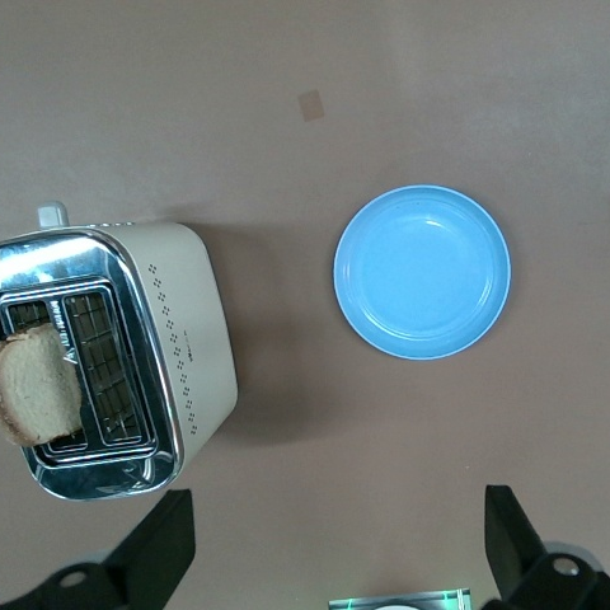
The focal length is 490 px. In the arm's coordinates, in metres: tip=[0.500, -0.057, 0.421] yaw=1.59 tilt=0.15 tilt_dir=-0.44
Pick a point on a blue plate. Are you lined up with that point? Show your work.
Blue plate: at (422, 273)
Going straight down, the gripper lands at: (388, 284)
Offset right in the picture ≈ 0.040 m
Offset up in the picture ≈ 0.011 m
Picture right, in the arm's axes = (cos(yaw), sin(yaw)) = (cos(1.59), sin(1.59)) = (-0.019, 1.000)
Picture up, in the arm's axes = (-sin(yaw), cos(yaw)) = (-1.000, -0.019)
Move = offset right · picture right + offset up · picture up = 0.040 · (-0.019, 1.000) + 0.011 · (-1.000, -0.019) = (-0.012, 0.040) m
New position = tip + move = (0.500, -0.057) + (-0.012, 0.040) = (0.488, -0.017) m
Distance to move = √((-0.012)² + 0.040²) = 0.042 m
Lined up (within 0.02 m)? 0.042 ≥ 0.02, so no
